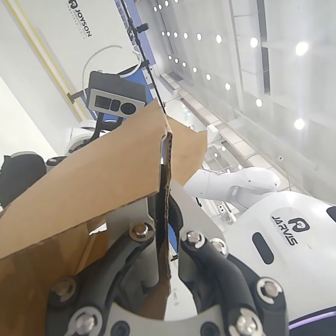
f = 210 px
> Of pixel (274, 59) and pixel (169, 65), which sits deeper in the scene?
Pixel (169, 65)
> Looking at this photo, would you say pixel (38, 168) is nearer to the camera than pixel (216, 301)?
No
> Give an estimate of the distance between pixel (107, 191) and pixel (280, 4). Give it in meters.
5.90 m
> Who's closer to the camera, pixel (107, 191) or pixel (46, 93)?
Pixel (107, 191)
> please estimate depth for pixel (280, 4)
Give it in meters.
4.33 m
